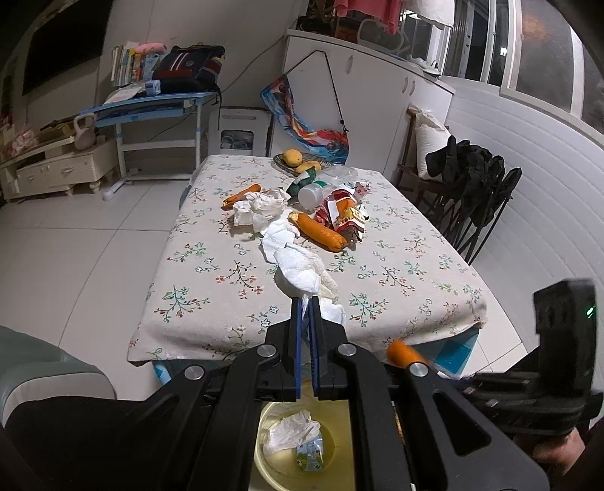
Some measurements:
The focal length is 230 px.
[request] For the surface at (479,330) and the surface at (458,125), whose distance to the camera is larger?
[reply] surface at (458,125)
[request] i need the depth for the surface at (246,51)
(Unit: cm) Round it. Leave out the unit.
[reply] 105
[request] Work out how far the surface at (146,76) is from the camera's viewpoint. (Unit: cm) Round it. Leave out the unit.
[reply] 90
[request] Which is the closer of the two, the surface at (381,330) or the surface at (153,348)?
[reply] surface at (153,348)
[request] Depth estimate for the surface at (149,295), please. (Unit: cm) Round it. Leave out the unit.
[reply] 21
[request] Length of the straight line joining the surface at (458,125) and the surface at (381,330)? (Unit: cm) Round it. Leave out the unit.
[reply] 167
